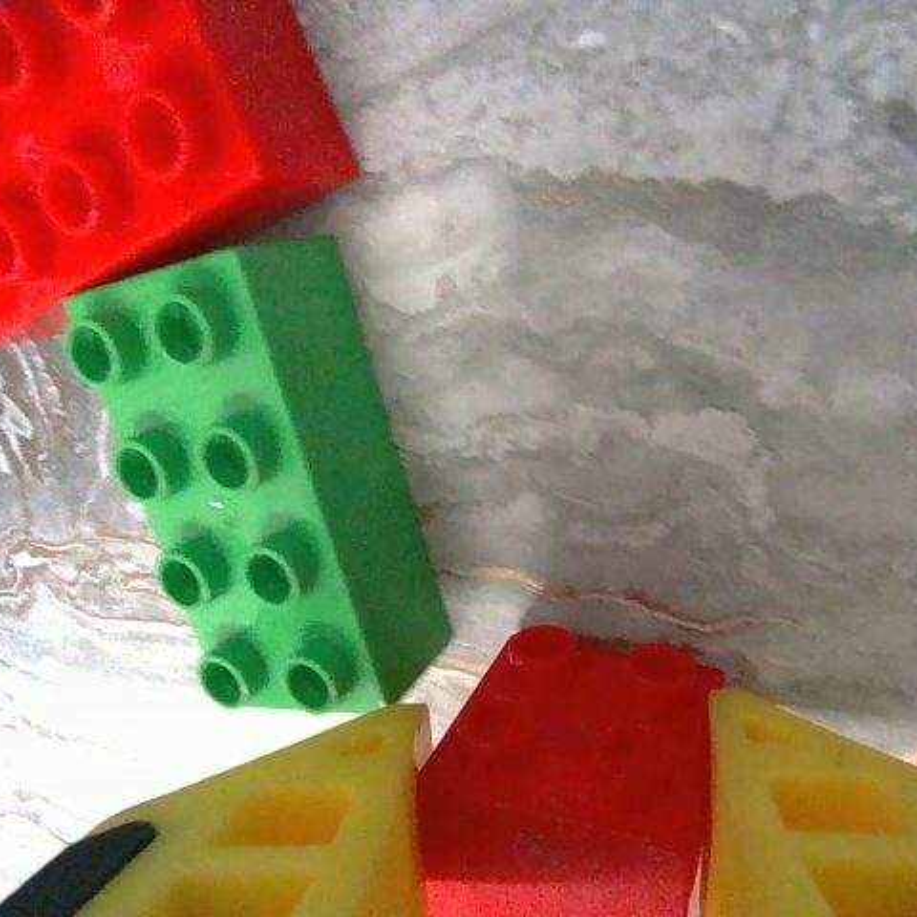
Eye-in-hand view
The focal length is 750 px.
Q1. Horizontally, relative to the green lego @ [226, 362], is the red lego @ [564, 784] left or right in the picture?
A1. right

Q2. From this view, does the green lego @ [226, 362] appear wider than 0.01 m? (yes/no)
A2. yes

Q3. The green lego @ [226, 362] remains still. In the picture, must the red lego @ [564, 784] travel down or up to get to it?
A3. up

